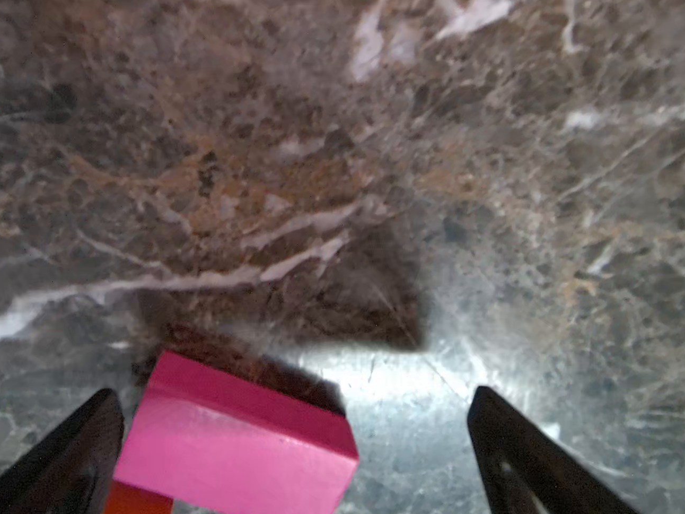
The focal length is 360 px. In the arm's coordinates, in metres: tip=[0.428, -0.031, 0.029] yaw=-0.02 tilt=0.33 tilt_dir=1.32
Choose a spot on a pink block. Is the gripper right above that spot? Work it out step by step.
Pink block: at (228, 446)
Where the gripper would land: (291, 401)
Gap right in the image ≈ -0.016 m
Gap up in the image ≈ -0.006 m
Image right, in the arm's axes = (cos(yaw), sin(yaw)) = (cos(-0.02), sin(-0.02)) = (1.000, -0.020)
Image up, in the arm's axes = (-sin(yaw), cos(yaw)) = (0.020, 1.000)
Move = gap right · image right + gap up · image up = -0.016 · (1.000, -0.020) + (-0.006) · (0.020, 1.000) = (-0.016, -0.006) m
Target = tip + move = (0.428, -0.031) + (-0.016, -0.006) = (0.412, -0.037) m
Distance to move = √((-0.016)² + (-0.006)²) = 0.017 m
Lined up (within 0.02 m)? 0.017 < 0.02, so yes
